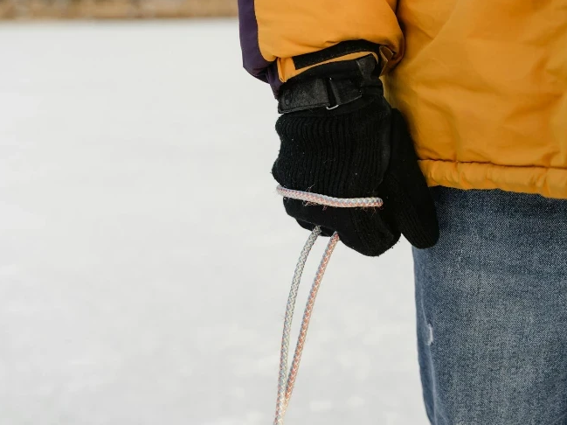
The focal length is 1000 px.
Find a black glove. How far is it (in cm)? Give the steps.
Location: (356, 172)
Opposite edges: (286, 113), (430, 246)
Apparent size = √((430 - 286)² + (246 - 113)²) = 196 px
Actual size ≈ 18.0 cm
Distance = focal length · actual size / apparent size = 1000 · 18.0 / 196 = 91.8 cm
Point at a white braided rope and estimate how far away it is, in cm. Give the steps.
Location: (329, 199)
Opposite edges: (277, 192), (382, 205)
Apparent size = √((382 - 277)² + (205 - 192)²) = 106 px
Actual size ≈ 9.7 cm
Distance = focal length · actual size / apparent size = 1000 · 9.7 / 106 = 91.5 cm
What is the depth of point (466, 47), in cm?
88.5
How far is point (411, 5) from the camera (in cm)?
94.5
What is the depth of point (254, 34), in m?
0.94
